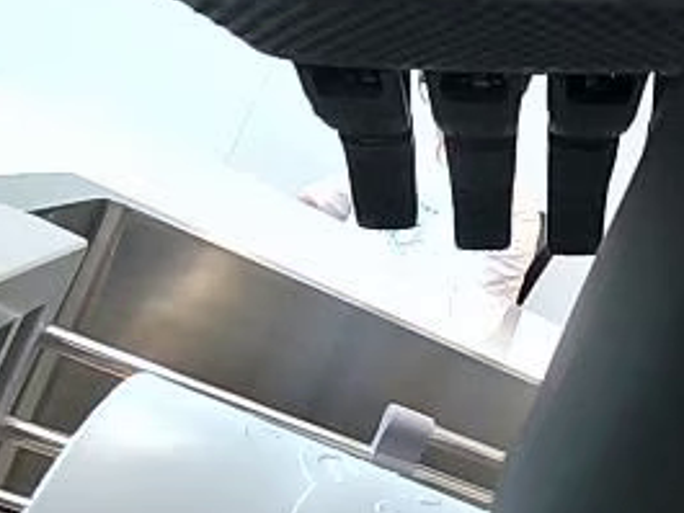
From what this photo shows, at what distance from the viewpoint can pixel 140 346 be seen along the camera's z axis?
0.402 metres

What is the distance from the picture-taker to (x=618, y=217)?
0.196 feet

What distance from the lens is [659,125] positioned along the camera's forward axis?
0.056m

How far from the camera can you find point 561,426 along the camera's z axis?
0.065 m

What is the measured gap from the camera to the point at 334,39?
3.12 inches

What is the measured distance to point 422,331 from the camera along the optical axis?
15.86 inches
